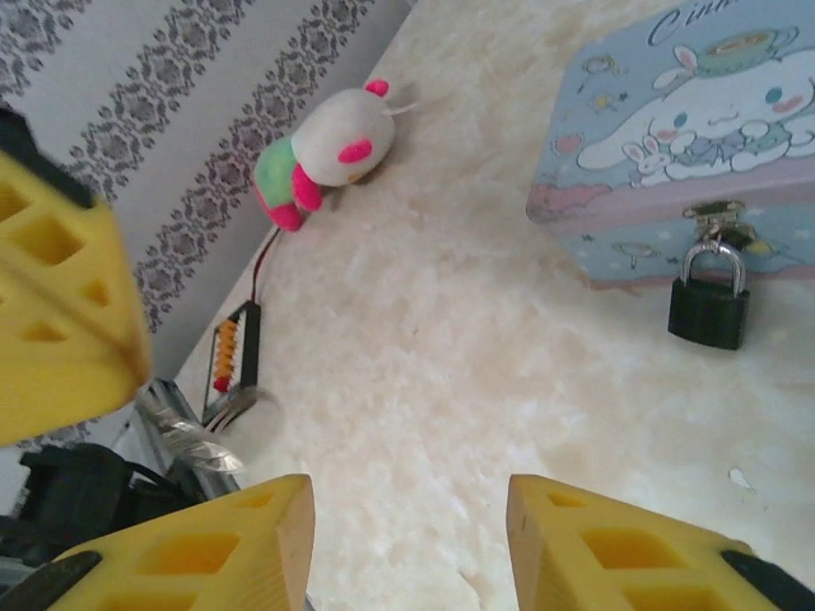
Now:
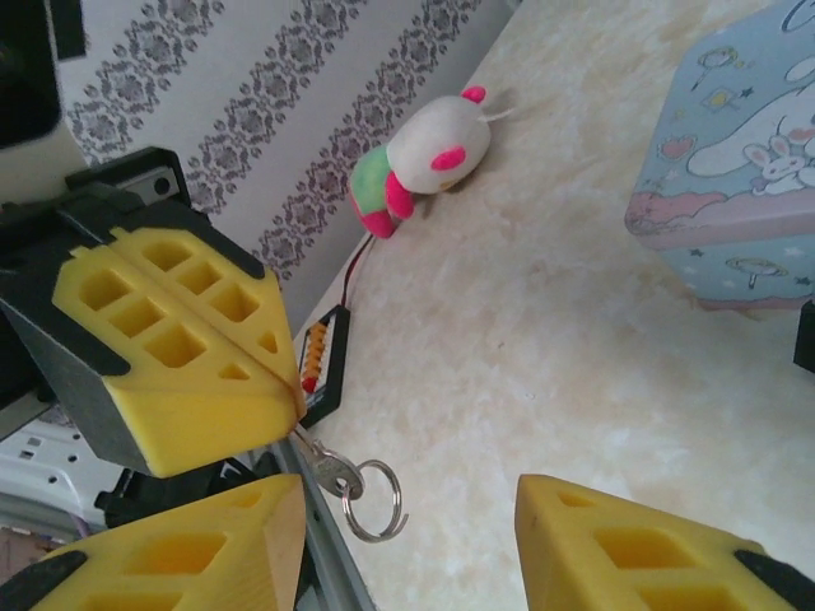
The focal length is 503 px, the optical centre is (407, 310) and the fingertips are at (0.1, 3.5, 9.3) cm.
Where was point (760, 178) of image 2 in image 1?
[637, 172]
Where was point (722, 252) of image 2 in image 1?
[609, 237]
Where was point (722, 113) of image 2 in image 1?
[604, 114]
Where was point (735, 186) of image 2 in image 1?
[617, 179]
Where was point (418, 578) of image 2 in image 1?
[348, 561]
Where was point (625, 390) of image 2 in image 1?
[531, 365]
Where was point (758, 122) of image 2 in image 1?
[633, 123]
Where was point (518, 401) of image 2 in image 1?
[436, 383]
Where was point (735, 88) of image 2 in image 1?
[613, 92]
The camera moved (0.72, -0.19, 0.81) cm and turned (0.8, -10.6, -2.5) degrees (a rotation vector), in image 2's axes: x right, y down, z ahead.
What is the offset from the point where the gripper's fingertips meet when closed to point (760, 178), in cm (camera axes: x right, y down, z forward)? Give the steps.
In image 1: (637, 172)
Lens distortion: small
Corrected for the turn = (637, 172) rotated by (-0.8, 10.6, 2.5) degrees = (767, 178)
Shift in x = 767 - 760 = 7 px, too small to triangulate
Estimated depth ~ 19.6 cm
Right of the camera ~ 14.0 cm
Down from the camera ~ -5.2 cm
From the fingertips = (right, down, depth) - fingertips = (14.0, -5.2, 19.6) - (0.1, 3.5, 9.3) = (13.9, -8.7, 10.3) cm
Between the fingers? no
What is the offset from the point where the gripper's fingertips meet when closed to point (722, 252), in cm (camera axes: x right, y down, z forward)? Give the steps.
In image 1: (609, 237)
Lens distortion: small
Corrected for the turn = (609, 237) rotated by (-0.8, 10.6, 2.5) degrees = (730, 249)
Shift in x = 730 - 722 = 8 px, too small to triangulate
Estimated depth ~ 21.7 cm
Right of the camera ~ 13.8 cm
Down from the camera ~ -2.5 cm
From the fingertips = (right, down, depth) - fingertips = (13.8, -2.5, 21.7) - (0.1, 3.5, 9.3) = (13.7, -6.0, 12.4) cm
Between the fingers? no
